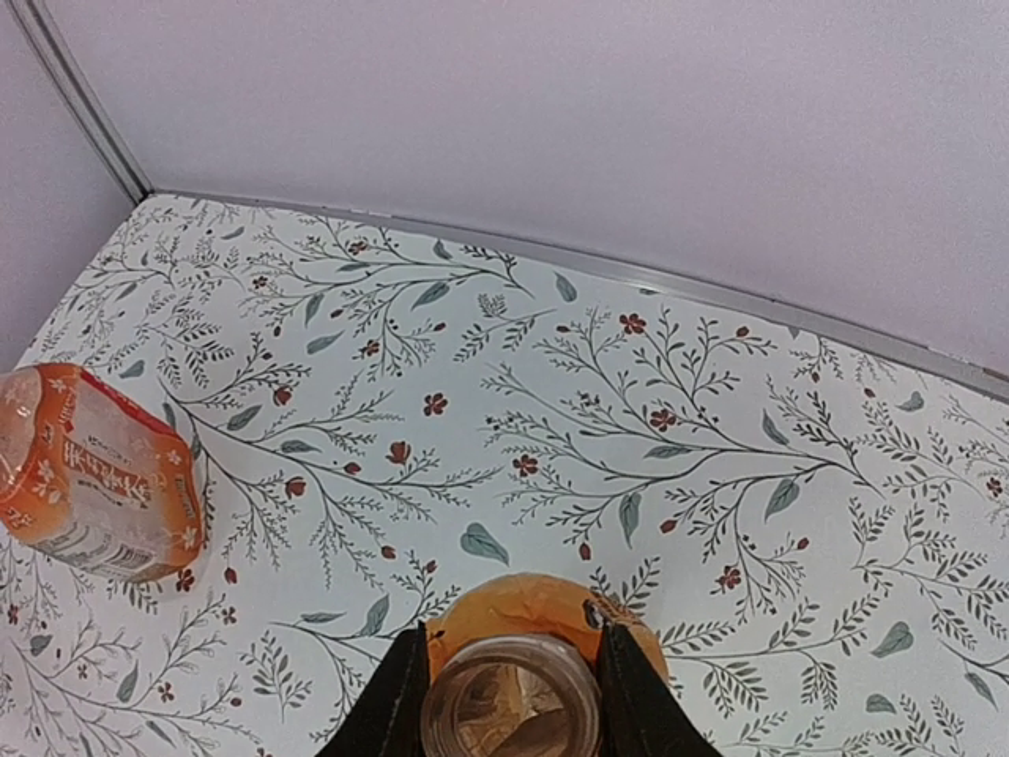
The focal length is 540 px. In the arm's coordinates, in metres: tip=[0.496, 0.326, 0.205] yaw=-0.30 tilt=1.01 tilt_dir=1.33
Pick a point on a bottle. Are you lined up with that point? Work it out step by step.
Bottle: pixel (96, 473)
Where the gripper would land, going straight down: (514, 650)
Offset right in the image ≈ -0.234 m
Offset up in the image ≈ 0.075 m
Image right, in the arm's axes = (cos(yaw), sin(yaw)) = (cos(-0.30), sin(-0.30)) = (0.955, -0.296)
Image up, in the arm's axes = (-sin(yaw), cos(yaw)) = (0.296, 0.955)
Move = offset right × image right + offset up × image up = -0.234 × (0.955, -0.296) + 0.075 × (0.296, 0.955) = (-0.201, 0.141) m
Target = tip + move = (0.496, 0.326) + (-0.201, 0.141) = (0.295, 0.467) m
Distance to move = √((-0.201)² + 0.141²) = 0.246 m
Lined up (within 0.02 m)? 0.246 ≥ 0.02, so no
